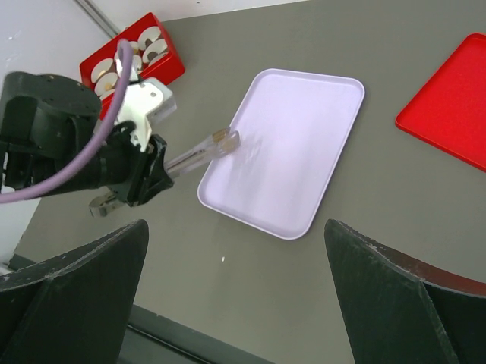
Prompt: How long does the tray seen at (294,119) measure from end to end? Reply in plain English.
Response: 308 millimetres end to end.

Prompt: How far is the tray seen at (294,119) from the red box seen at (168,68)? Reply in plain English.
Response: The distance is about 339 millimetres.

